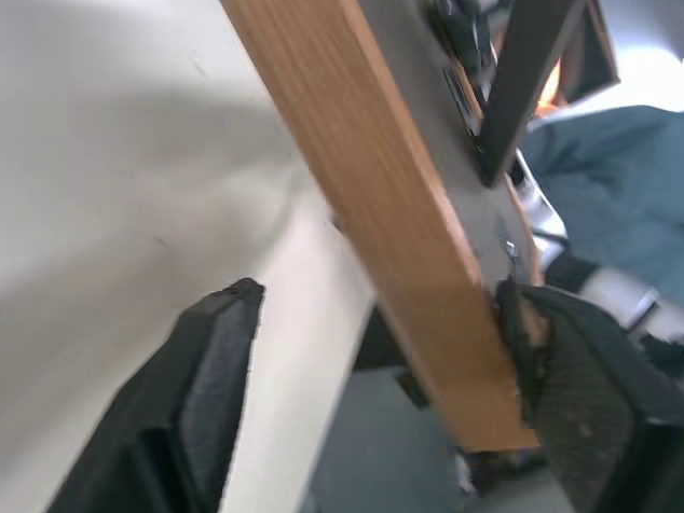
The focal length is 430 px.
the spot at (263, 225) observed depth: 0.310 meters
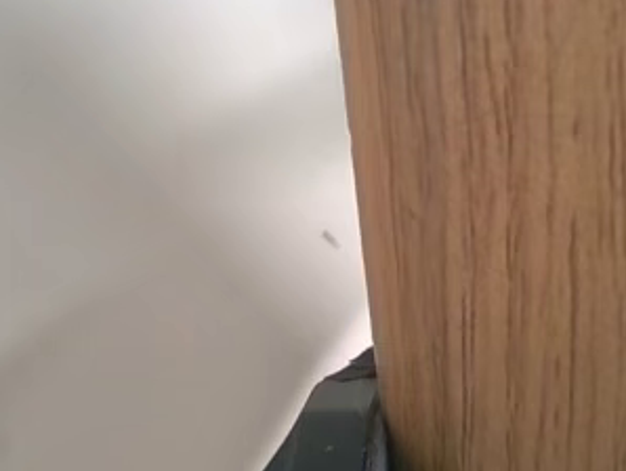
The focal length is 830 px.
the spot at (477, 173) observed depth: 0.064 meters
